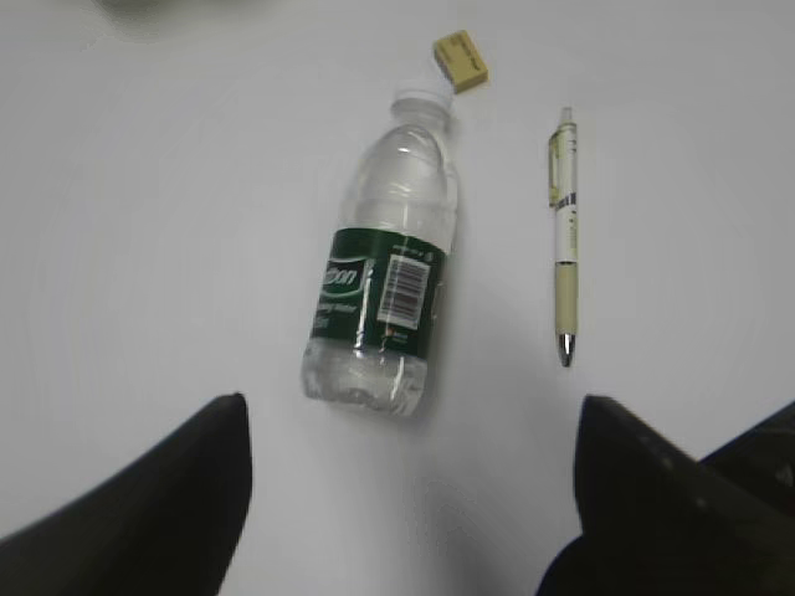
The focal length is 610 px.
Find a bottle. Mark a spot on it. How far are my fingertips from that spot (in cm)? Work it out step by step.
Where the fingertips would meet: at (411, 455), depth ≈ 12.0 cm
Bottle: at (365, 354), depth ≈ 26.8 cm
Forward = object depth - fingertip depth = 26.8 - 12.0 = 14.8 cm
Right of the fingertips ≈ -1.7 cm
Down from the fingertips ≈ -0.1 cm
Straight-line distance = sqrt(forward^2 + right^2 + down^2) = sqrt(14.8^2 + (-1.7)^2 + (-0.1)^2) = 14.9 cm
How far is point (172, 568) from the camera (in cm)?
8.6
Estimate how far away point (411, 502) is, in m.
0.303
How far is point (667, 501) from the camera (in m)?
0.083
